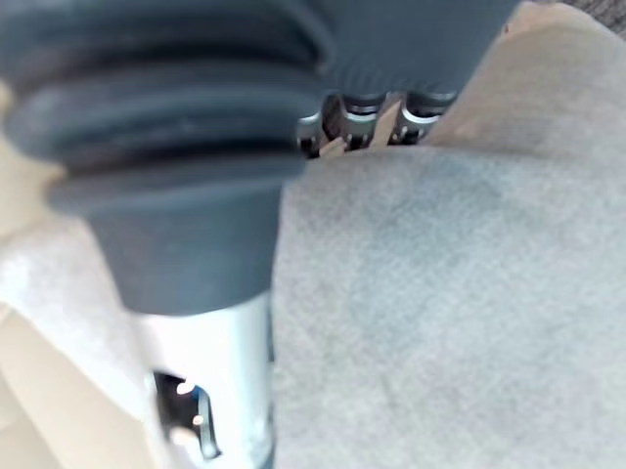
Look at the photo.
**Is the spot at (235, 311) farther from the camera than the spot at (345, 192), or is it the other way around?**
spot at (345, 192)

**The spot at (585, 317) closer than the spot at (181, 455)? (yes/no)**
no

**How far is the spot at (345, 192) away from the spot at (585, 317), in cm?**
9.8

**From the camera, how far is the spot at (550, 329), in cm?**
10.1

**please estimate depth for the spot at (307, 370)
(Unit: cm)**
9.5

**How far back from the lens is the spot at (360, 451), in cm?**
9.4

**How much is the distance from the spot at (235, 311) to the spot at (360, 451), in cm?**
6.7

